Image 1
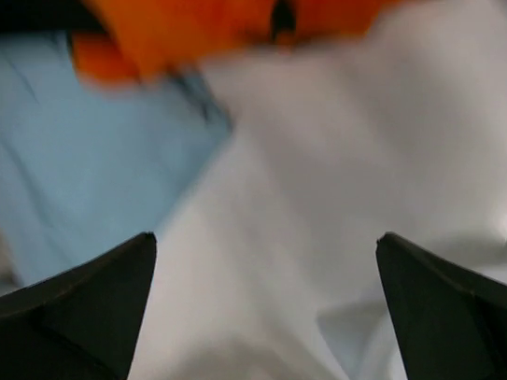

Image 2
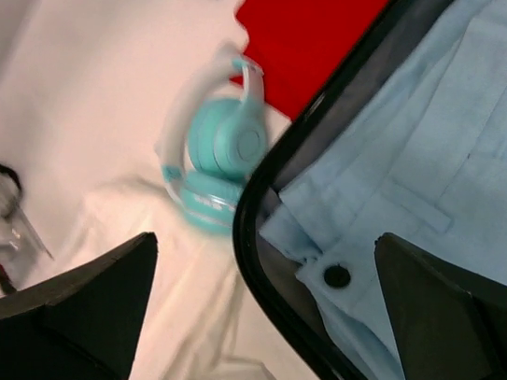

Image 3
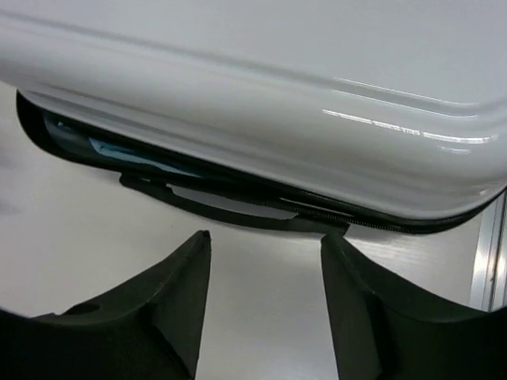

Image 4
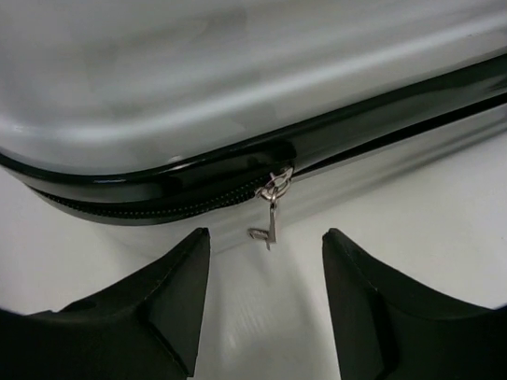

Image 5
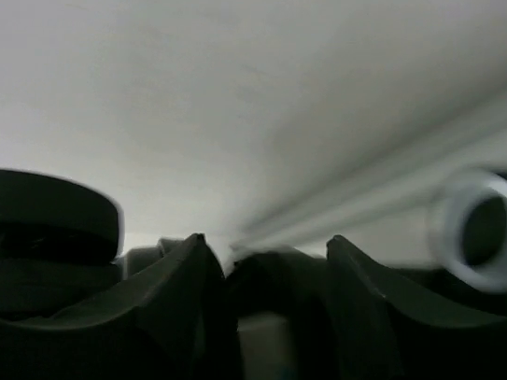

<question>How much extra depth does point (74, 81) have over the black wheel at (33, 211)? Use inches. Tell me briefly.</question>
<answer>Just about 3.5 inches.</answer>
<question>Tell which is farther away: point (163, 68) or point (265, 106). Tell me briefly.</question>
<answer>That would be point (265, 106).</answer>
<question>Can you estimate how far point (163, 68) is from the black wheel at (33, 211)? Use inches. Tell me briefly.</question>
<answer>I'd say 4.6 inches.</answer>
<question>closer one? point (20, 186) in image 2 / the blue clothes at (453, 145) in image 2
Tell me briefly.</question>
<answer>Should be the blue clothes at (453, 145) in image 2.</answer>
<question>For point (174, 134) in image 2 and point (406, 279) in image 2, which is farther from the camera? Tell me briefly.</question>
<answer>Point (174, 134) in image 2, by depth.</answer>
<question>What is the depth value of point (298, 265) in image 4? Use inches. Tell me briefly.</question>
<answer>9.3 inches.</answer>
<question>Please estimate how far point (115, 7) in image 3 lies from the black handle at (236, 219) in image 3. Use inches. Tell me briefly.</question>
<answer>About 7.3 inches.</answer>
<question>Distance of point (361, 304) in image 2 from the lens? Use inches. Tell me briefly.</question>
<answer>The camera is 9.2 inches from point (361, 304) in image 2.</answer>
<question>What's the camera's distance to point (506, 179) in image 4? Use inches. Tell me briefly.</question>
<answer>That's 10.5 inches.</answer>
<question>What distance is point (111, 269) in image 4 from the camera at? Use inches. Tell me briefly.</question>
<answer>I'd say 9.2 inches.</answer>
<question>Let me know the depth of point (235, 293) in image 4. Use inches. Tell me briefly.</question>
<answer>Point (235, 293) in image 4 sits about 9.0 inches away.</answer>
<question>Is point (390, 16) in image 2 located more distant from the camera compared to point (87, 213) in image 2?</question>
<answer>Nope</answer>
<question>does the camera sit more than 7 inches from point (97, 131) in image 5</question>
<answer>Yep</answer>
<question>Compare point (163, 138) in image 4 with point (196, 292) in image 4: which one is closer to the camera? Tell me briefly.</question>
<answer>Point (163, 138) in image 4.</answer>
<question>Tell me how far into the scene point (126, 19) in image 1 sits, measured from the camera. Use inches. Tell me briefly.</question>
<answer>8.1 inches from the camera.</answer>
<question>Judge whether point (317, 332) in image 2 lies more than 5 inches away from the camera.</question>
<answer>Yep</answer>
